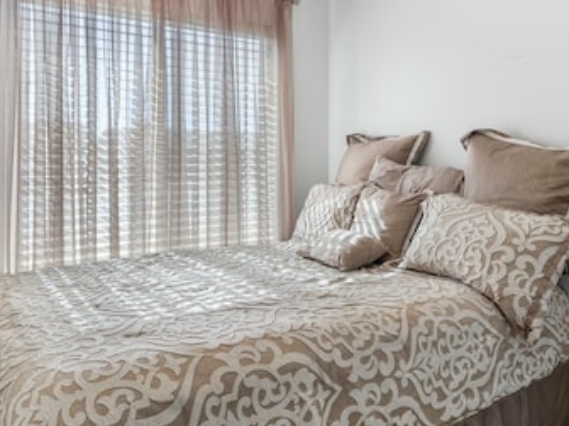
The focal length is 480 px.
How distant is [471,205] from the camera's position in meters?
2.00

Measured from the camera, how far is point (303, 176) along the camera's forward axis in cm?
352

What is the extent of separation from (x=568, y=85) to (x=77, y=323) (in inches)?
85.9

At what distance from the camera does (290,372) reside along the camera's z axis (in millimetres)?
1327

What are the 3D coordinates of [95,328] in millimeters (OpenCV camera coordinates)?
(-547, 332, 1489)

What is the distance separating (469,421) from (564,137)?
4.24ft

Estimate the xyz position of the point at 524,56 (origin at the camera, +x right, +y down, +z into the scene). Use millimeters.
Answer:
(1178, -771, 2230)

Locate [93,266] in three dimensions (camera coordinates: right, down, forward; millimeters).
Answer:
(-912, 246, 2429)

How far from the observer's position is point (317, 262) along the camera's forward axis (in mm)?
2380

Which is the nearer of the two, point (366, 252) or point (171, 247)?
point (366, 252)

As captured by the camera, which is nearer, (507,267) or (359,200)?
(507,267)

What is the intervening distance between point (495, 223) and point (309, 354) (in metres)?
0.95

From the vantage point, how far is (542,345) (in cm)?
181

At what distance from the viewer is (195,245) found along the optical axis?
10.0ft

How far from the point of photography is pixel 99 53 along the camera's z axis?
2680mm

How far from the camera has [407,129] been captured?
2.96 metres

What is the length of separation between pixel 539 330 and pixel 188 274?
1.42m

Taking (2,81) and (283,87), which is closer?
(2,81)

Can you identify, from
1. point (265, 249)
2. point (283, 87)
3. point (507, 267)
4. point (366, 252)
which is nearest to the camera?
point (507, 267)

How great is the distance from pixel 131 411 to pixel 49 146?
1862 millimetres

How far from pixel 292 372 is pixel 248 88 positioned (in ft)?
7.37

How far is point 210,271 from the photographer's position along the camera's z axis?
88.8 inches

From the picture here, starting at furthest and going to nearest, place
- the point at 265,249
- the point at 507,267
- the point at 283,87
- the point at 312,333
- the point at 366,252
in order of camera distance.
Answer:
the point at 283,87
the point at 265,249
the point at 366,252
the point at 507,267
the point at 312,333
